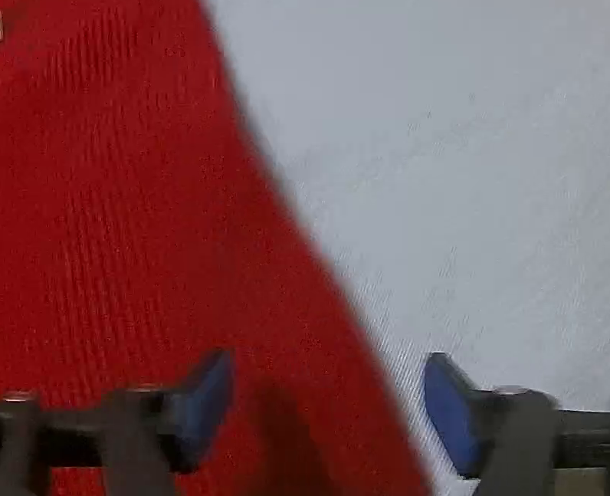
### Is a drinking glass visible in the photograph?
No, there is none.

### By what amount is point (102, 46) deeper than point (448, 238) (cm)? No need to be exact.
Close to 7 centimetres.

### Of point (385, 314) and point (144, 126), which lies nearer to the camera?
Point (385, 314), I think.

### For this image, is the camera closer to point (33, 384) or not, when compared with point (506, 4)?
Yes

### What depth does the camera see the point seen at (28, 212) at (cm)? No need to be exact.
It's about 26 centimetres away.

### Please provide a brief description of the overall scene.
The photograph is a close view of a red, ribbed fabric lying beside a pale grey or white surface with a fine texture, the two meeting along a diagonal edge. Two gripper fingers with blue tips extend into view from the lower left and lower right, and a soft shadow falls on the red fabric.

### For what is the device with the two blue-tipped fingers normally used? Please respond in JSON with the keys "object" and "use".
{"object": "gripper", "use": "grasping and holding objects"}

